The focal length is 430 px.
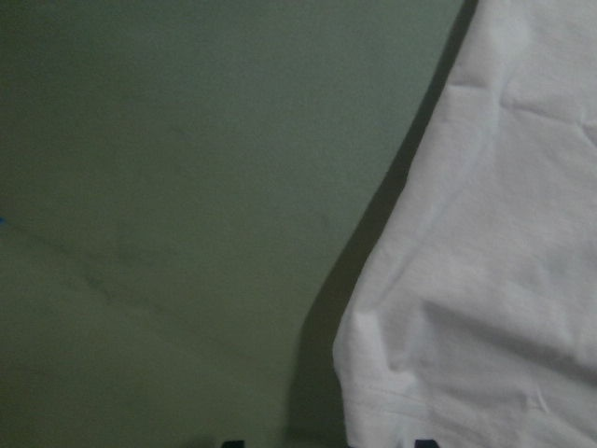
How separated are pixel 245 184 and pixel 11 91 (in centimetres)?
8.8

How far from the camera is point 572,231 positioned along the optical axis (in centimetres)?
16.6

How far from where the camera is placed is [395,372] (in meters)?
0.157

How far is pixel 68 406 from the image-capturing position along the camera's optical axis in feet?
0.500

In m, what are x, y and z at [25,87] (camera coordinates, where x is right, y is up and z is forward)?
(-0.096, 0.049, 0.152)

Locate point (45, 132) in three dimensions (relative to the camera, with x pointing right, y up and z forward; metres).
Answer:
(-0.089, 0.033, 0.152)

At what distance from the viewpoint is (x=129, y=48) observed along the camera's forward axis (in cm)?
15.5

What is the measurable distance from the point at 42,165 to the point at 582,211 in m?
0.201

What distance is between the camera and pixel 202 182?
157 millimetres

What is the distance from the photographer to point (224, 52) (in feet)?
0.518

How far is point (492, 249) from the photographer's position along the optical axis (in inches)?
6.39

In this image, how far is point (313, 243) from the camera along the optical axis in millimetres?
160

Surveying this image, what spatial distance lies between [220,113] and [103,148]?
0.043 m

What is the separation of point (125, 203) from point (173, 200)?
0.017 m

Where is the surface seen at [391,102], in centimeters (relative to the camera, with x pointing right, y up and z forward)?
(3.5, 4.7, 16.3)

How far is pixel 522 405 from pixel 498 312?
0.038 m

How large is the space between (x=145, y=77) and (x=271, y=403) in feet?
0.415

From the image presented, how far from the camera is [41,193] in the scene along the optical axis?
0.152 meters
